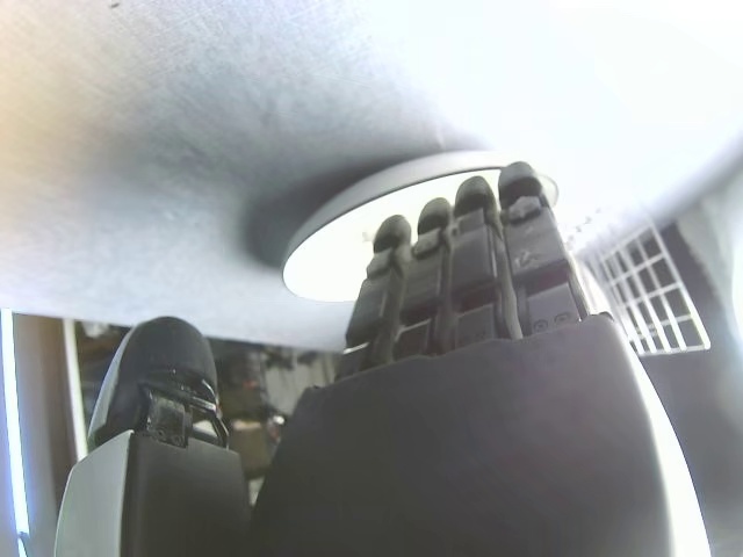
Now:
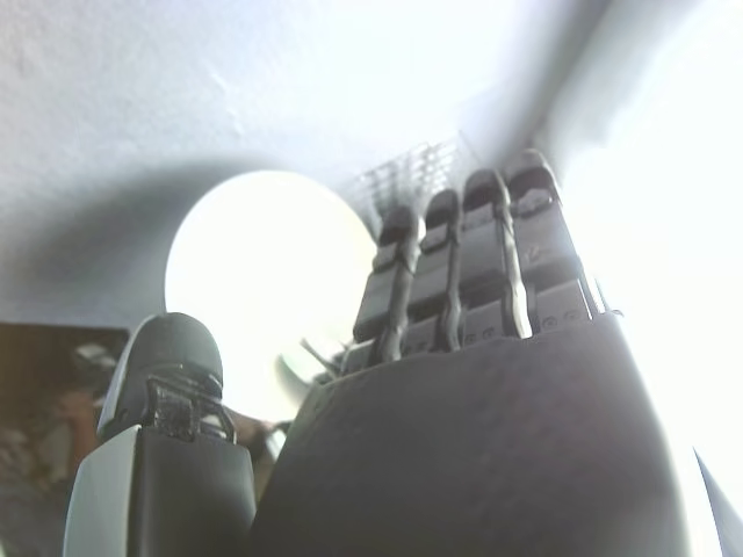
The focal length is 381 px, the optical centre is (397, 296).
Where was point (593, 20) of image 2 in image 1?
out of view
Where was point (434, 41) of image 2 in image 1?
[671, 95]
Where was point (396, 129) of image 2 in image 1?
[579, 182]
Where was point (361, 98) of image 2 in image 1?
[563, 150]
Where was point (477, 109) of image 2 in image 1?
[672, 166]
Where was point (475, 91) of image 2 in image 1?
[681, 147]
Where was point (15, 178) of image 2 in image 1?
[210, 210]
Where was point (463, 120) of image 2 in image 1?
[651, 175]
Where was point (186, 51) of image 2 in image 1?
[419, 98]
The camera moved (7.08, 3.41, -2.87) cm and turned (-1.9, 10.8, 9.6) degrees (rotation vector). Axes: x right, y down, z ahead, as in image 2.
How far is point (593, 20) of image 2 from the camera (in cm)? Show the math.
Match in image 1: out of view, so can't triangulate
Depth by eye ≈ 35.5 cm
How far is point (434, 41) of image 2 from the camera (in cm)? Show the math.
Match in image 1: (671, 95)
Lens distortion: small
Without the rotation = (671, 95) rotated by (1.9, -10.8, -9.6) degrees = (545, 65)
Parallax in x = 545 - 434 = 111 px
Pixels from centre = 545 - 397 = 148 px
Depth = (focal length · move right - pixels from centre · move ahead) / parallax = (381 · 7.08 - 148 · (-2.87)) / 111 = (2697.48 - (-424.76)) / 111 = 3122.24 / 111 = 28.1 cm
